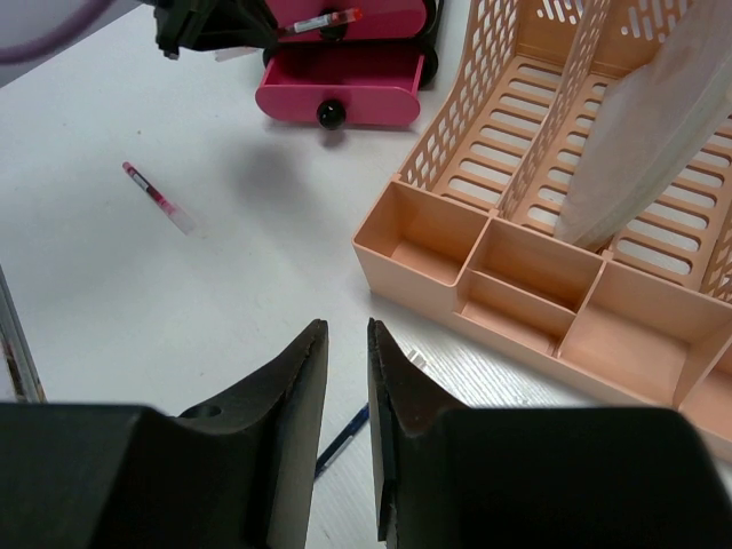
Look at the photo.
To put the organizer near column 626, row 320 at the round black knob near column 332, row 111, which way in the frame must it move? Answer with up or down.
up
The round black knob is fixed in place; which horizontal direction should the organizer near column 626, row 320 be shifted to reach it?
left
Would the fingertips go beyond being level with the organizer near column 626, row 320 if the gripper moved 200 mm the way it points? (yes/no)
Yes
